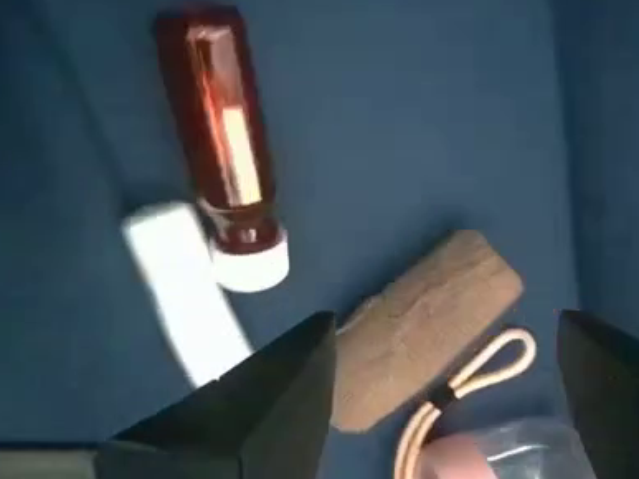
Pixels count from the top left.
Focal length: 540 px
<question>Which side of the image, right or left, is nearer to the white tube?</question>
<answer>left</answer>
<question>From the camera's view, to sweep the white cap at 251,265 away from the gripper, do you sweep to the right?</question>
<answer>no</answer>
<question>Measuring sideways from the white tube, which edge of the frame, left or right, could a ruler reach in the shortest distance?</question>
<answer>left</answer>
